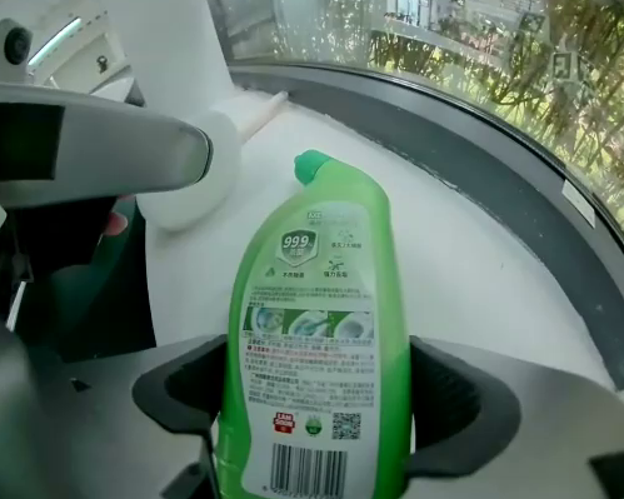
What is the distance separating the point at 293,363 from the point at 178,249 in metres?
0.152

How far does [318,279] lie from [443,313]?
8.8 centimetres

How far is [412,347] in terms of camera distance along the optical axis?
8.5 cm

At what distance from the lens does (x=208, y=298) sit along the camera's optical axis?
0.412ft

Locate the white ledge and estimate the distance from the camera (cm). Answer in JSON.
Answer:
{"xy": [473, 249], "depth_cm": 11.7}

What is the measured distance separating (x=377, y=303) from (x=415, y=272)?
0.065 meters

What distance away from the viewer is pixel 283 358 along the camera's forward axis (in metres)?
0.066

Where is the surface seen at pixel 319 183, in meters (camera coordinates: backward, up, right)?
(-0.120, 0.044, 0.005)

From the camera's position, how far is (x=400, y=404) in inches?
2.67

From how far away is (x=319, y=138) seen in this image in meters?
0.212

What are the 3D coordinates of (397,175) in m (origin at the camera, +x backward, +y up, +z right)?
(-0.163, 0.070, 0.081)

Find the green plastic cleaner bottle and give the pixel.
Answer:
(315,385)

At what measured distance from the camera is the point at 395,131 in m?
0.166

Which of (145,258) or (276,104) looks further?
(276,104)

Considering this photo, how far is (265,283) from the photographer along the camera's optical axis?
92 millimetres

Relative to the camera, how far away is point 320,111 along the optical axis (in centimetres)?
24.4

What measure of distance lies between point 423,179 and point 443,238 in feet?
0.213

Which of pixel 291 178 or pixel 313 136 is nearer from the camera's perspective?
pixel 291 178

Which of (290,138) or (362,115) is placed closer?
(362,115)
